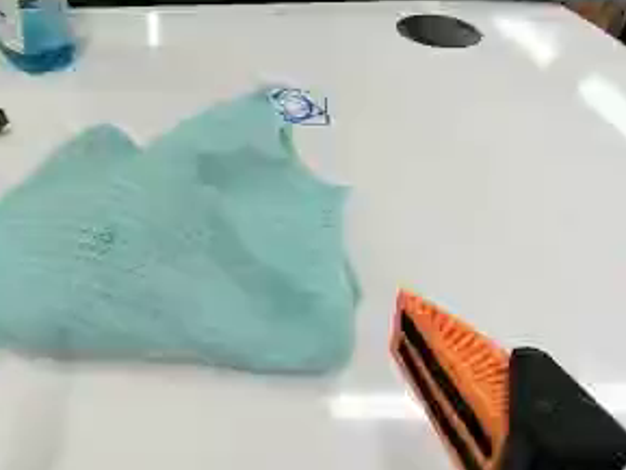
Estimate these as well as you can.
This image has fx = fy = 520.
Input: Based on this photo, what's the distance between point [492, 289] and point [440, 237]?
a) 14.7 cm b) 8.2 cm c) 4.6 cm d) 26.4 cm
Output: c)
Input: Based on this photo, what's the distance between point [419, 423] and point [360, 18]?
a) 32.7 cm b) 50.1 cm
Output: b)
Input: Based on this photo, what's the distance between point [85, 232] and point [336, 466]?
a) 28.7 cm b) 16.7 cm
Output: b)
